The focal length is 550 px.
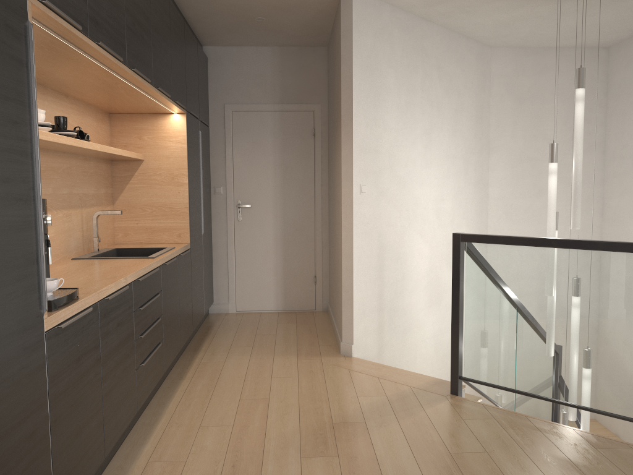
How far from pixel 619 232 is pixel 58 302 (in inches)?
209

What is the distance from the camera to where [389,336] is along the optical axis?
4.51 m

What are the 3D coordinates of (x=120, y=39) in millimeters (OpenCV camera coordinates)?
(-952, -964, 2668)

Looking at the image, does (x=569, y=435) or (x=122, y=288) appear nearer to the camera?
(x=122, y=288)

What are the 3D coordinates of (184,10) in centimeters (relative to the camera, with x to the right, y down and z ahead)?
(-105, -181, 436)

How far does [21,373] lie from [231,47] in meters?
4.46

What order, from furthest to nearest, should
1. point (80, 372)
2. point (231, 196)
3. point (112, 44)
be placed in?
point (231, 196) → point (112, 44) → point (80, 372)

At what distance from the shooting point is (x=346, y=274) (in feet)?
13.6

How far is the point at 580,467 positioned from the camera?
8.19 feet

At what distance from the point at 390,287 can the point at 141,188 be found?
7.07ft

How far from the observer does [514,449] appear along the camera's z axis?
2.67 meters

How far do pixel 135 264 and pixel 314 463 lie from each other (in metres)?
1.50

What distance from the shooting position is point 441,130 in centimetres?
494

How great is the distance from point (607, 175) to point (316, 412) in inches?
168

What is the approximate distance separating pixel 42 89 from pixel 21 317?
6.41 ft

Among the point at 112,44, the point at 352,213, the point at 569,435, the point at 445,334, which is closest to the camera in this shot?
the point at 112,44

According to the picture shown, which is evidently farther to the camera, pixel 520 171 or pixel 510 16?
pixel 520 171

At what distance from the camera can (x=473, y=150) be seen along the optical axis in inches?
213

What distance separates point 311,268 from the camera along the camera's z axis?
570 centimetres

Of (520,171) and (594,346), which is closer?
(594,346)

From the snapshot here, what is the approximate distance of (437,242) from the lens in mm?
4997

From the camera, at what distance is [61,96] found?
339cm

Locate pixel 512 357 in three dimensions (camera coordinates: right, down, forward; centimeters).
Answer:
(112, 69, 314)
